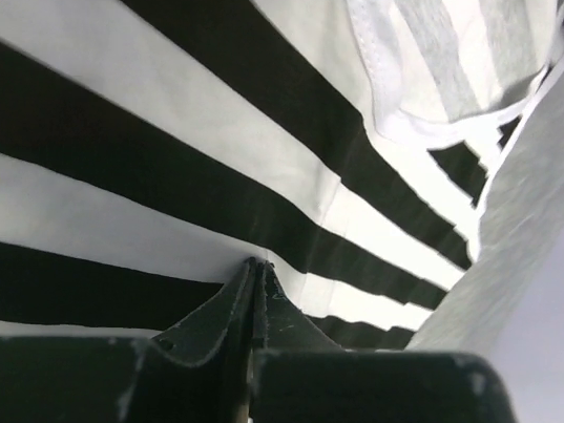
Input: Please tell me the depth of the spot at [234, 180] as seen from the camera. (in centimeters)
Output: 12.7
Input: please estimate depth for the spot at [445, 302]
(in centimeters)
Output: 34.2
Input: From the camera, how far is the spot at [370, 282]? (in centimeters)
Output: 22.1
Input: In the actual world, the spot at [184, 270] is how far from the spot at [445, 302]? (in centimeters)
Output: 27.8
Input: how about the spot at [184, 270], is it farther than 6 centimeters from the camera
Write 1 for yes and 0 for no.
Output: 1
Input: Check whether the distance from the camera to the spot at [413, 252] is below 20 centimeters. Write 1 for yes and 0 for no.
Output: 0
